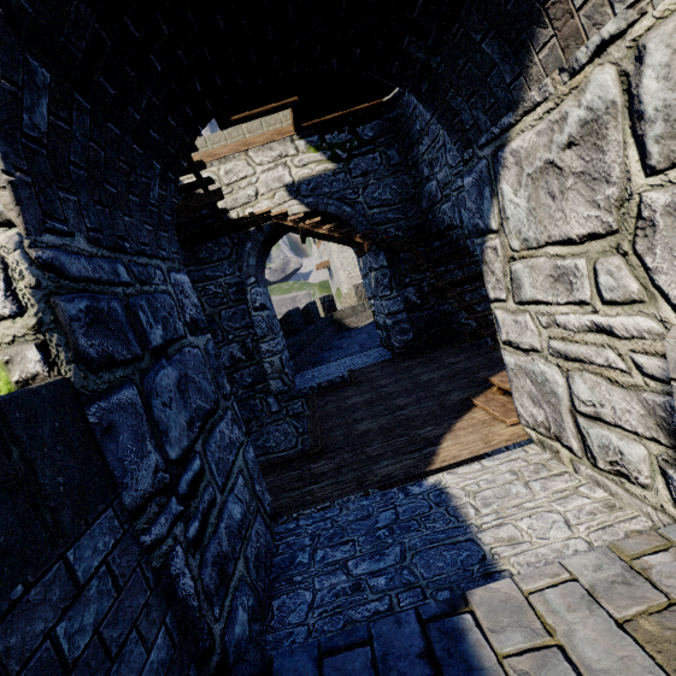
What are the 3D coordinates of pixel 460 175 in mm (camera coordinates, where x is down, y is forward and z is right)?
(-2962, 7290, 2232)

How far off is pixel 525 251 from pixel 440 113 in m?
1.51

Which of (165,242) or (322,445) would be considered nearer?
(165,242)

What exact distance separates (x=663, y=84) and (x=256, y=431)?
31.3 feet

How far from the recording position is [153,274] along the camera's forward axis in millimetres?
2801

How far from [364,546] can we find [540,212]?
9.73 ft

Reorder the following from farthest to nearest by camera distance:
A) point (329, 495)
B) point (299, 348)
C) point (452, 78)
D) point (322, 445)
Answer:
point (299, 348) → point (322, 445) → point (329, 495) → point (452, 78)

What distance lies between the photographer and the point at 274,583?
309cm

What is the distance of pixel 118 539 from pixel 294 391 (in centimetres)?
838

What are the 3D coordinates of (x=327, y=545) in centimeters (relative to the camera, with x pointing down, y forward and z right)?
(188, 339, -10)

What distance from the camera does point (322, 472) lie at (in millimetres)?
4799

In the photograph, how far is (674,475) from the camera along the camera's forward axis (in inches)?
91.7

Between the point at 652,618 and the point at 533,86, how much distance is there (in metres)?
2.92

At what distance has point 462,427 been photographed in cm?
493

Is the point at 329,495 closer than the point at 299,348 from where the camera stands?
Yes

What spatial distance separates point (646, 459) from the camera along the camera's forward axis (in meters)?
2.51

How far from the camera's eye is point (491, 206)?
3.46m

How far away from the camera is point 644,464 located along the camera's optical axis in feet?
8.35

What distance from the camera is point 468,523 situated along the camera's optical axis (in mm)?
3152

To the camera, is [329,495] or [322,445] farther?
[322,445]

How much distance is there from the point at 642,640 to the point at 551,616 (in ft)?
1.07

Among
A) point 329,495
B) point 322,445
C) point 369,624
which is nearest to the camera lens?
point 369,624

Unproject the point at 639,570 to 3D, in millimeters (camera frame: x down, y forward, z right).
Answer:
(1127, 1858, 1453)
